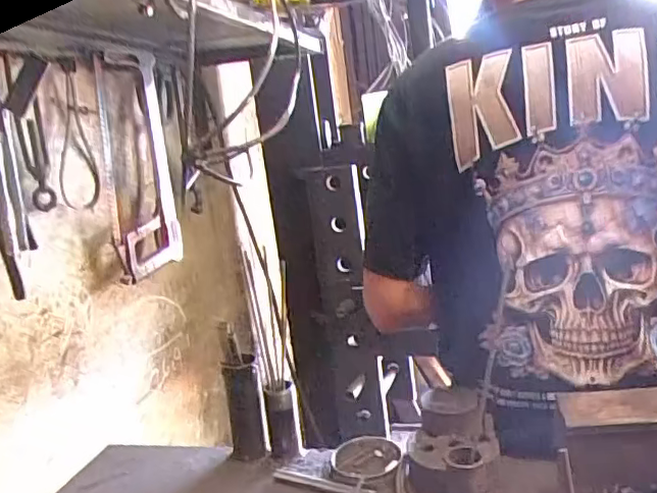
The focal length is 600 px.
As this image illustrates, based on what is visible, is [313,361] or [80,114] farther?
[313,361]

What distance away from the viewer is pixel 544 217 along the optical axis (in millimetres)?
671

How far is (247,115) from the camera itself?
151.1 cm

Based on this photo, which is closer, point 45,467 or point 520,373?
point 520,373

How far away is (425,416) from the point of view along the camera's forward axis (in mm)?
728

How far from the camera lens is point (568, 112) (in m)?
0.651

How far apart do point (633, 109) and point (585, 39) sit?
9.2cm

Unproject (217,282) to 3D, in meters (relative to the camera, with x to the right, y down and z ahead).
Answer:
(-0.240, 0.079, 1.299)

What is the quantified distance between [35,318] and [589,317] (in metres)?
0.698

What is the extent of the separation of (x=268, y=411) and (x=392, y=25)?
98.6cm

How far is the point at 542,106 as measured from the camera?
0.679 m

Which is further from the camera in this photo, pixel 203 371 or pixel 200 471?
pixel 203 371

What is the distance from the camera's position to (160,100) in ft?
3.364

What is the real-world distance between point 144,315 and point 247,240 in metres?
0.362

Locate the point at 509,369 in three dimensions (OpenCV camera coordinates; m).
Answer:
(0.217, 0.147, 0.716)

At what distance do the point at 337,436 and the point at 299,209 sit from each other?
525 millimetres

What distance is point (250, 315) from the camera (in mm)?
1381

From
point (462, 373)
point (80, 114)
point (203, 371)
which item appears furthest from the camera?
point (203, 371)

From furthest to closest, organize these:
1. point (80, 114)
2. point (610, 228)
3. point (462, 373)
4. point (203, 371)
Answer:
point (203, 371), point (462, 373), point (80, 114), point (610, 228)

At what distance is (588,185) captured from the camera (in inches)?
25.62

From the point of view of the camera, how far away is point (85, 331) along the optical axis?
2.963ft

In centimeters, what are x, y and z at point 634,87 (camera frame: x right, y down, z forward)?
(32.0, -16.7, 62.7)

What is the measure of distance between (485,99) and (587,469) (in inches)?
15.69
